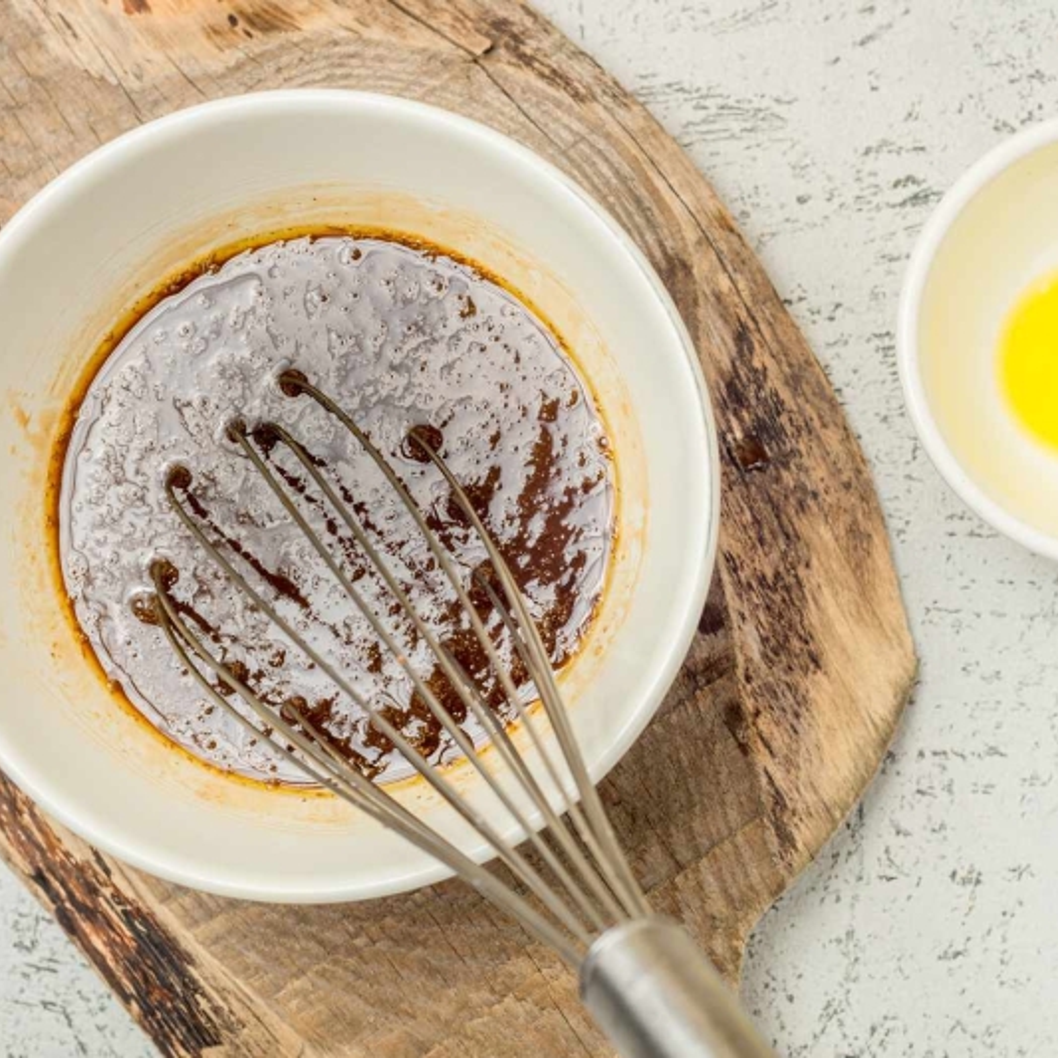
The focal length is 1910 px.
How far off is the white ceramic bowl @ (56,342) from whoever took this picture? 17.7 inches.
